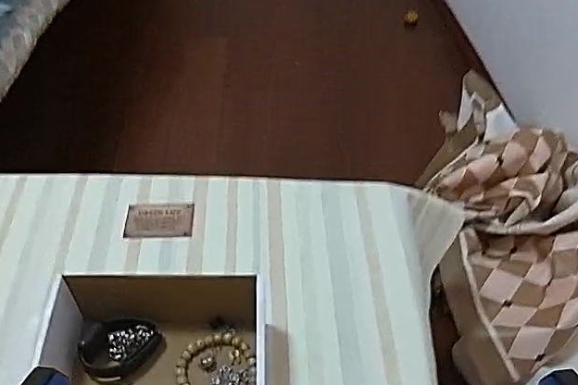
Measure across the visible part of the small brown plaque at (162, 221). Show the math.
True size ≈ 7.5 cm
Opposite edges: (126, 221), (193, 221)
Size in pixels = 193 - 126 = 67 px
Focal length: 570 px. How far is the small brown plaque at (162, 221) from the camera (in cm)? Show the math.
Distance from the camera = focal length * true size / size in pixels = 570 * 7.5 / 67 = 63.8 cm
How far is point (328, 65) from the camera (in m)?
1.68
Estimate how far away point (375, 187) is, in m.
0.65
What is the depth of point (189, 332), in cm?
50.6
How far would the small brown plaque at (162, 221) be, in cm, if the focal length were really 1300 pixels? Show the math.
Distance from the camera = focal length * true size / size in pixels = 1300 * 7.5 / 67 = 145.5 cm
